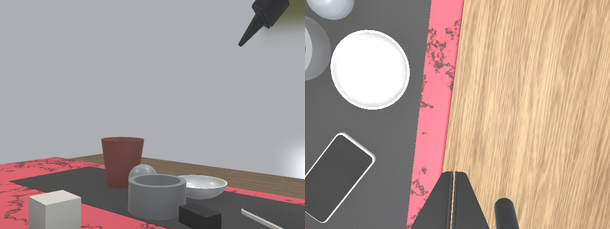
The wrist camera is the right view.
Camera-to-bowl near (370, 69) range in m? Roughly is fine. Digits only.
0.44

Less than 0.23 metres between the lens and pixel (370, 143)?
No

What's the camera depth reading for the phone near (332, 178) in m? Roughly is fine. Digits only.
0.46

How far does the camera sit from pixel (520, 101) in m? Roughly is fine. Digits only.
1.24

